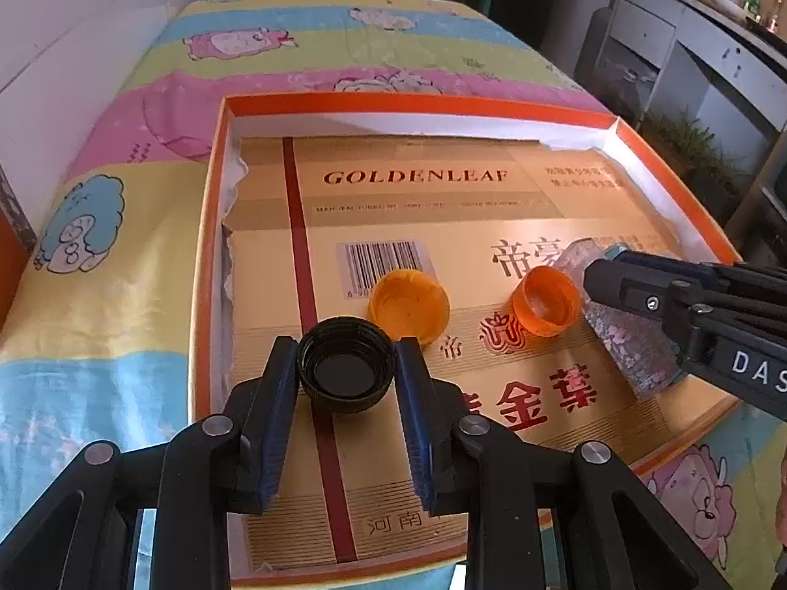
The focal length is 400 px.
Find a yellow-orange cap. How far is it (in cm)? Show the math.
Location: (409, 302)
Endpoints: (378, 281), (441, 332)
Apparent size = sqrt((441 - 378)^2 + (332 - 281)^2) = 81 px
Physical size ≈ 3.1 cm
Distance = focal length * physical size / apparent size = 400 * 3.1 / 81 = 15.3 cm
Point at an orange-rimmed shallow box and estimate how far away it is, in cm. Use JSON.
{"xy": [326, 190], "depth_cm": 20.5}
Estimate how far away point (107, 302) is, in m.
0.151
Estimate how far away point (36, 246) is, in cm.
17.2
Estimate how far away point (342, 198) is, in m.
0.202
